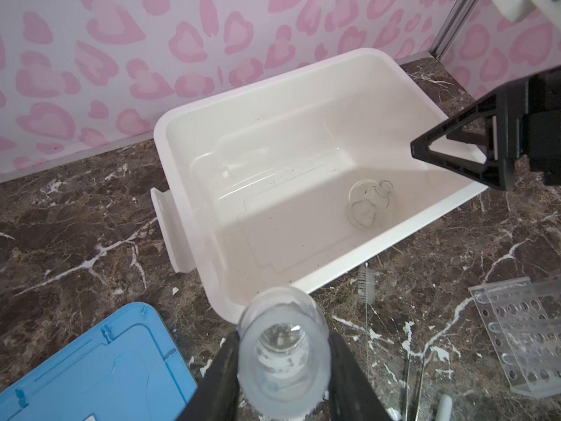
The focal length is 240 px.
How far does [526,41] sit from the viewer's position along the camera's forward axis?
496mm

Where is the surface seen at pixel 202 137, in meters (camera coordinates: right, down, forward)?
(-0.103, -0.091, 0.315)

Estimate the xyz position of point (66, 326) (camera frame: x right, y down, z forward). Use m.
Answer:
(-0.301, 0.152, 0.335)

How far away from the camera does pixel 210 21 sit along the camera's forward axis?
0.389m

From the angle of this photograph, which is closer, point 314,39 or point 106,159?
point 106,159

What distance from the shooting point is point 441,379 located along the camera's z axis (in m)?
0.326

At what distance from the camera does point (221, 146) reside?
34.3cm

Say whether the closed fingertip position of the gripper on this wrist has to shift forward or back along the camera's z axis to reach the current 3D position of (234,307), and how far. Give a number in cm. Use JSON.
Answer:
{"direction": "forward", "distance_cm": 9.8}

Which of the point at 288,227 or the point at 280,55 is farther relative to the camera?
the point at 280,55

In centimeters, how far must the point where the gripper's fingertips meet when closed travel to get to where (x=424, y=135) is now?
20.7

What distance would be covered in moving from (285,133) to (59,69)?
13.85 inches

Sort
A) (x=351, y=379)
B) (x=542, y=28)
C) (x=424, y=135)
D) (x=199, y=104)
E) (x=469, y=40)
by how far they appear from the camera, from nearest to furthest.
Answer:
(x=351, y=379), (x=424, y=135), (x=199, y=104), (x=542, y=28), (x=469, y=40)

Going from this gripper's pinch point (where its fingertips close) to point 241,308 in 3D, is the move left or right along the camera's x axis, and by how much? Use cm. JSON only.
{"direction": "left", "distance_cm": 3.2}

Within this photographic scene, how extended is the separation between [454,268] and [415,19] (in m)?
0.537

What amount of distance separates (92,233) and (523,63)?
91.9 cm

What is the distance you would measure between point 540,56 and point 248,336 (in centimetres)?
76.7

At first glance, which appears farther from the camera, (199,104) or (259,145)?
(259,145)

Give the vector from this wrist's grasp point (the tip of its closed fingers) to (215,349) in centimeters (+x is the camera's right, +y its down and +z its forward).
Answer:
(-9.1, 13.1, 23.7)

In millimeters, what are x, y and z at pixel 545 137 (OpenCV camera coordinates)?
(163, -42, 143)

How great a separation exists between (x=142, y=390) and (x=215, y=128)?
0.331 m

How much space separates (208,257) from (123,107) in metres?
0.393

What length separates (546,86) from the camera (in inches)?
5.45

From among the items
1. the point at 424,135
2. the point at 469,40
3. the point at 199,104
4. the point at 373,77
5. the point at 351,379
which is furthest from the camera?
the point at 469,40

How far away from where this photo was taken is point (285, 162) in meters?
0.442

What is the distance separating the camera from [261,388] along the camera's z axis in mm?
85

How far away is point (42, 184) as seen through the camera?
0.423 meters

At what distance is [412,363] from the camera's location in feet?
1.091
